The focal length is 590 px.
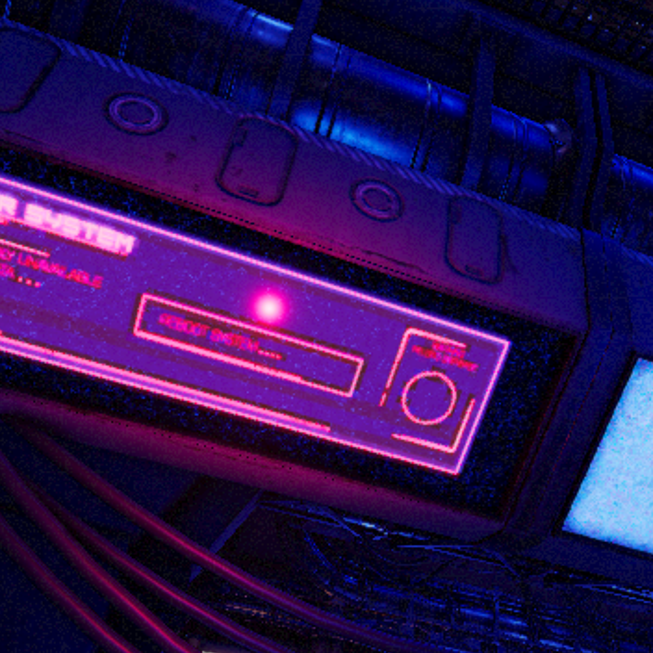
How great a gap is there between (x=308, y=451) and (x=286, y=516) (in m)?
11.9

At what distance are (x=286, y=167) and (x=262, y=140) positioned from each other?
0.26 meters

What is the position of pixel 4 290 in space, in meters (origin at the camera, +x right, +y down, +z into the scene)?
(-1.89, -0.20, 3.60)

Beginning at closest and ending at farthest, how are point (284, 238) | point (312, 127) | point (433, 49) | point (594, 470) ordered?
1. point (284, 238)
2. point (594, 470)
3. point (312, 127)
4. point (433, 49)

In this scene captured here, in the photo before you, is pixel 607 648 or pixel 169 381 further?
pixel 607 648

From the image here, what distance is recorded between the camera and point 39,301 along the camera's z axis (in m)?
3.63

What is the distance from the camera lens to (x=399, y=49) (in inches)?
226

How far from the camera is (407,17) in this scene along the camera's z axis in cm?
544

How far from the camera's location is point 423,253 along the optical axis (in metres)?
3.80

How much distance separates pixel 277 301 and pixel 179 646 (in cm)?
209

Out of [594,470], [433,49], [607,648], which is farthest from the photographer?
[607,648]

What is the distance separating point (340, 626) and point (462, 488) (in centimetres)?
124

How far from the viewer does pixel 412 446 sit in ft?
13.0

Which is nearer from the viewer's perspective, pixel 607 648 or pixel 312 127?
pixel 312 127

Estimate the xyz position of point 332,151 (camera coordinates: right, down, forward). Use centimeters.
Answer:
(5, -115, 409)

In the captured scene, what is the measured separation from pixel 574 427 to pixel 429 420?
99 cm

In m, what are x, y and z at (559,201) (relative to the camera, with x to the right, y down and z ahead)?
(1.91, -1.00, 4.90)

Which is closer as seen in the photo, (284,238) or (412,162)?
(284,238)

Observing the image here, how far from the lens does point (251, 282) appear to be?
3702 mm

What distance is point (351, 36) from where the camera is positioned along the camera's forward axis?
5.73 m

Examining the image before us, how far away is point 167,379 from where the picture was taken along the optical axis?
3.76 metres

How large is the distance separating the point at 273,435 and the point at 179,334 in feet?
2.90

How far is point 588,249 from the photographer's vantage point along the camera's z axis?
4.25 m
